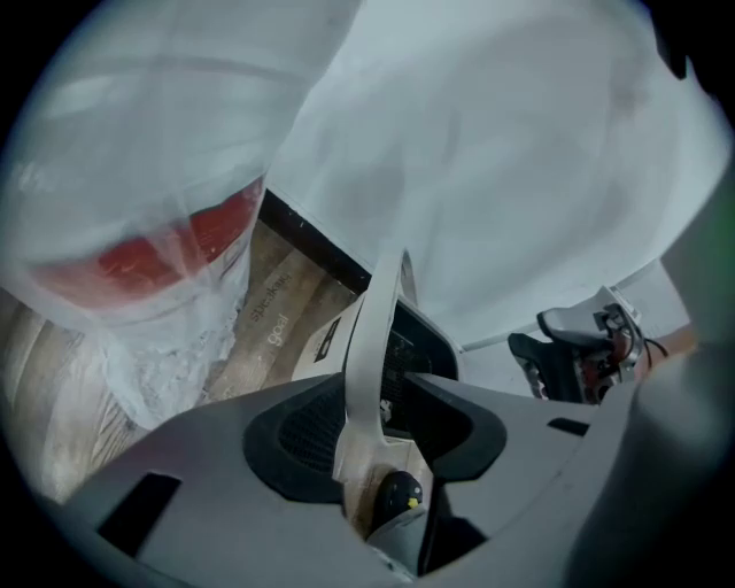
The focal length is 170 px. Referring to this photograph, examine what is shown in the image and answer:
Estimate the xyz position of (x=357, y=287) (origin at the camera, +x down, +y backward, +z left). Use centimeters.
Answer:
(-1.2, -46.6, 3.0)

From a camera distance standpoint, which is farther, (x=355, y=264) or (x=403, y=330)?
(x=355, y=264)

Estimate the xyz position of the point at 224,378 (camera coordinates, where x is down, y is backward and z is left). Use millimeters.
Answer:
(142, -219, 237)

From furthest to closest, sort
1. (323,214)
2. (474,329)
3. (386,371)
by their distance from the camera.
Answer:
(474,329) → (323,214) → (386,371)

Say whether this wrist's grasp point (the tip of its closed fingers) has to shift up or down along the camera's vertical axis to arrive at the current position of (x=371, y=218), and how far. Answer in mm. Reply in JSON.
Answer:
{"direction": "up", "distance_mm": 198}

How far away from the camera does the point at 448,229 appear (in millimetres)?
297

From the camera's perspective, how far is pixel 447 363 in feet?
1.017

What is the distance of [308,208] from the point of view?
33.6 centimetres

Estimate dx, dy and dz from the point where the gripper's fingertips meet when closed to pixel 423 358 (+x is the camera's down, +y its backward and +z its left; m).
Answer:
(0.083, -0.222, -0.103)

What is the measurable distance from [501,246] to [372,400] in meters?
0.354

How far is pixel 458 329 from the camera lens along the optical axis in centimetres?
48.9

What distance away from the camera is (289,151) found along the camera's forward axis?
25.0cm

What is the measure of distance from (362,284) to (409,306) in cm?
20.3

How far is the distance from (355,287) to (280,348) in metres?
0.243

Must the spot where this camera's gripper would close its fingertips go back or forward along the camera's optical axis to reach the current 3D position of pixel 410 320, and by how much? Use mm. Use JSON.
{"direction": "forward", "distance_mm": 175}

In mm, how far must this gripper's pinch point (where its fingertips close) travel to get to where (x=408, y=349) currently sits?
224

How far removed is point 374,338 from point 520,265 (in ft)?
1.239

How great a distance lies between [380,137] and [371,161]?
0.042 meters

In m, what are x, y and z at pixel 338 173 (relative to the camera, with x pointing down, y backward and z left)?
(-0.211, -0.272, 0.054)

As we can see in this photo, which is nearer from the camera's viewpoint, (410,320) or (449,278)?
(410,320)

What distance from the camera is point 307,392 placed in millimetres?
69

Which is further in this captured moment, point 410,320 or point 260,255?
point 260,255

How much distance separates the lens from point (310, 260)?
0.434m

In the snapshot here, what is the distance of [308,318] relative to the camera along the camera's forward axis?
1.213ft

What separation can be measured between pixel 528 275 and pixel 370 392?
0.416 m

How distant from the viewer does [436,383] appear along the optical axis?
80mm

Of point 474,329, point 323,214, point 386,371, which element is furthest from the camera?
point 474,329
